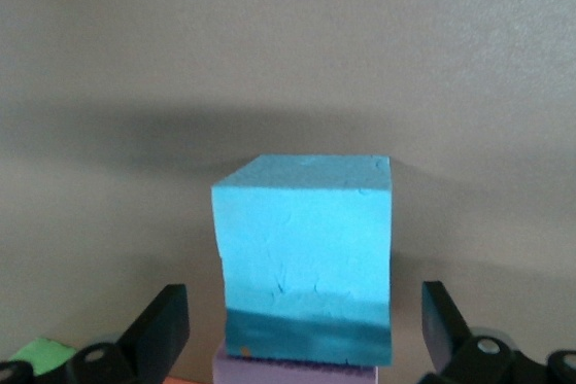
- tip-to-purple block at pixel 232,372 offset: 2.4 centimetres left, 1.6 centimetres down, 2.9 centimetres back
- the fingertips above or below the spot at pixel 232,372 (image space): above
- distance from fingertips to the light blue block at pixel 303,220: 5.0 centimetres
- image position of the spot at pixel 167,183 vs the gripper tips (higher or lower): higher
